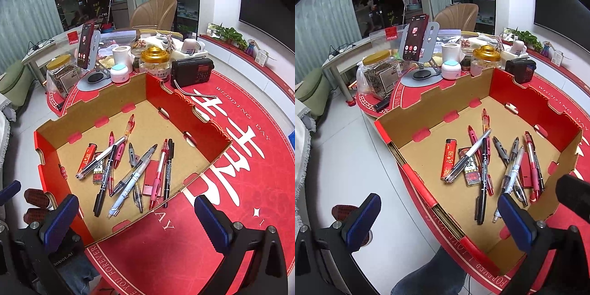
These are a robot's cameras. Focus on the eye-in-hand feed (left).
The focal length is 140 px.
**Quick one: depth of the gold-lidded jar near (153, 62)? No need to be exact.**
I'd say 36cm.

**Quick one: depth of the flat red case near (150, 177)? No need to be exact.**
I'd say 25cm.

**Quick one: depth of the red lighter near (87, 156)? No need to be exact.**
I'd say 27cm.

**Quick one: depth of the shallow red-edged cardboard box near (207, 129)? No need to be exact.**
I'd say 24cm.

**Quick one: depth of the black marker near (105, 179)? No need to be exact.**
I'd say 24cm.

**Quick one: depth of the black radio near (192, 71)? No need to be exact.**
I'd say 37cm.

